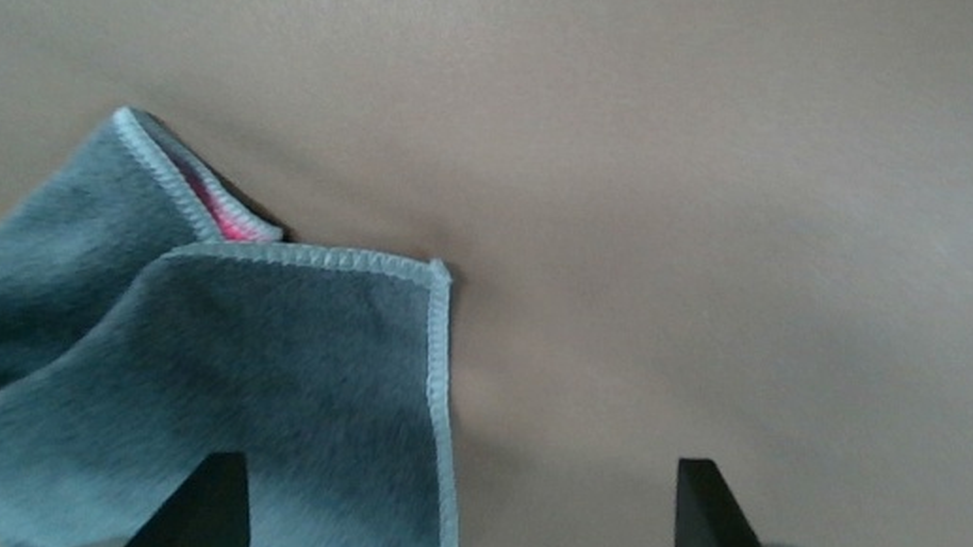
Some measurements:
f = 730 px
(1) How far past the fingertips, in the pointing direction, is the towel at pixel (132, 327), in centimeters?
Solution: roughly 2.2 cm
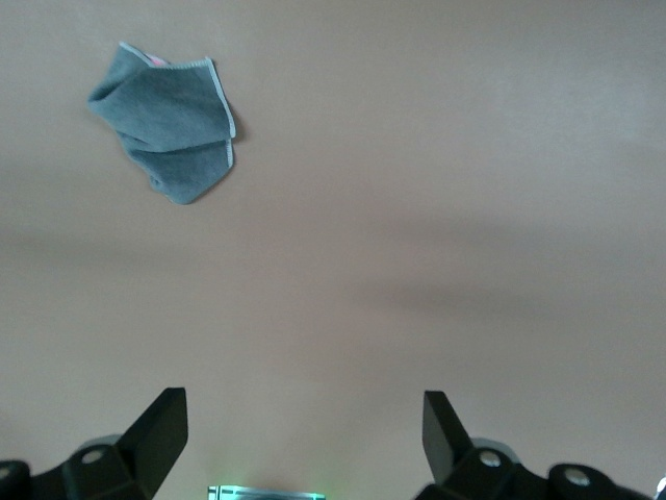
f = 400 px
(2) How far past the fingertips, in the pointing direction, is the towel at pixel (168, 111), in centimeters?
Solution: roughly 31.5 cm
